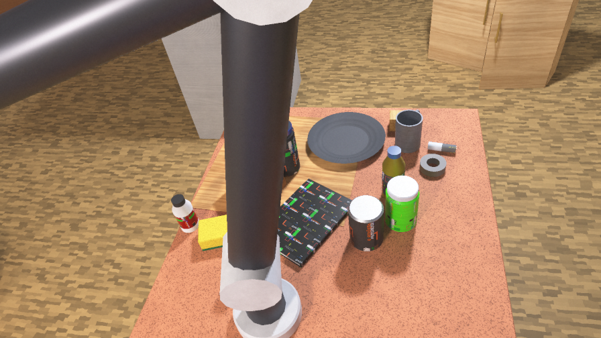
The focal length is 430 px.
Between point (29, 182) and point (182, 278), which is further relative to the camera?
point (29, 182)

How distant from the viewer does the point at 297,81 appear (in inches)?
107.68

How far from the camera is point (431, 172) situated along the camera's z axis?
1.065 meters

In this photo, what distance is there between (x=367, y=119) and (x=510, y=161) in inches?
48.06

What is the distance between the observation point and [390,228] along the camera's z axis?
3.193 feet

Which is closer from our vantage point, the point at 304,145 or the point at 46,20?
the point at 46,20

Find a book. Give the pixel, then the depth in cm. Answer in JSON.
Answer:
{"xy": [309, 220], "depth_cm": 101.0}

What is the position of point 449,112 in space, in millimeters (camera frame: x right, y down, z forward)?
(428, -163, 1240)

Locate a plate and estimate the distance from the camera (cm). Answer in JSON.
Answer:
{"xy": [346, 137], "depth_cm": 121.0}

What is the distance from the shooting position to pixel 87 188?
93.10 inches

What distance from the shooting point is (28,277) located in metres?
1.986

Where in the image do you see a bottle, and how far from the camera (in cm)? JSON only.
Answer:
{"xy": [184, 213], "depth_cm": 100.0}

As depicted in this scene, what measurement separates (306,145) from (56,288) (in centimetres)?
144.8

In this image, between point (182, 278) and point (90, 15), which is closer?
point (90, 15)

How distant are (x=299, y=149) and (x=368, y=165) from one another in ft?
0.660

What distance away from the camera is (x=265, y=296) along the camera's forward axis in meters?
0.713

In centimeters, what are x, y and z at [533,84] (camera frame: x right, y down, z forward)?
(133.6, -48.6, 246.7)

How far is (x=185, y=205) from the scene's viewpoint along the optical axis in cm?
100.0

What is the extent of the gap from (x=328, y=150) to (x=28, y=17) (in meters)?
0.857

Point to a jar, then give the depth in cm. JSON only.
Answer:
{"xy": [402, 203], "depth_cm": 89.8}

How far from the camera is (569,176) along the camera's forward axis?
6.569 ft
